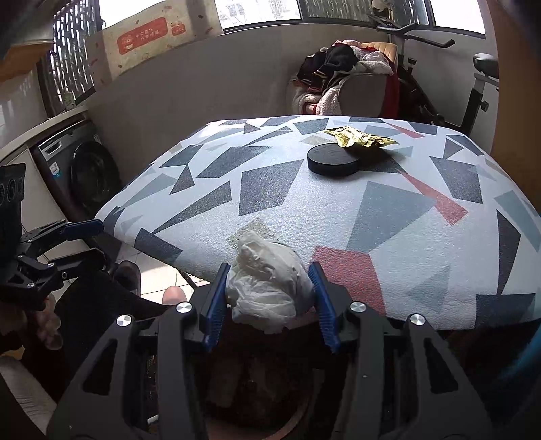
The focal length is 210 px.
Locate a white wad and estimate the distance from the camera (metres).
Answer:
(267, 288), 0.097 metres

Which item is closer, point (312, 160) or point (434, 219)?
point (434, 219)

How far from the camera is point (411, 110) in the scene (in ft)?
2.98

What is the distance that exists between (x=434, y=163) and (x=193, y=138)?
68.0 centimetres

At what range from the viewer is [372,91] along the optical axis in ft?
2.54

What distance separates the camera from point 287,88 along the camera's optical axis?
1.15 metres

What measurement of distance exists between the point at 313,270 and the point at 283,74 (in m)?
1.39

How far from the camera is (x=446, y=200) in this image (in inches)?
8.34

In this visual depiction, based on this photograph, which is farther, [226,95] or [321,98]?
[226,95]

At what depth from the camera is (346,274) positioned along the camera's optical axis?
0.18 meters

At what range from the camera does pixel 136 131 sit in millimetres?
1118

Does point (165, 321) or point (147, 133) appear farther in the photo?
point (147, 133)

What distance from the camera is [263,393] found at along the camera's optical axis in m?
0.33

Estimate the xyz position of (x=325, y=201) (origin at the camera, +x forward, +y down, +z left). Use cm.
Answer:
(26.2, -2.0, -7.0)

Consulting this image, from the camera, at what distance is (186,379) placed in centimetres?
4.4

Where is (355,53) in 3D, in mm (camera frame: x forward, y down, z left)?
(719, -795, -414)

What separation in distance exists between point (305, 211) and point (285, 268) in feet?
0.54

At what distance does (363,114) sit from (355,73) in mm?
214
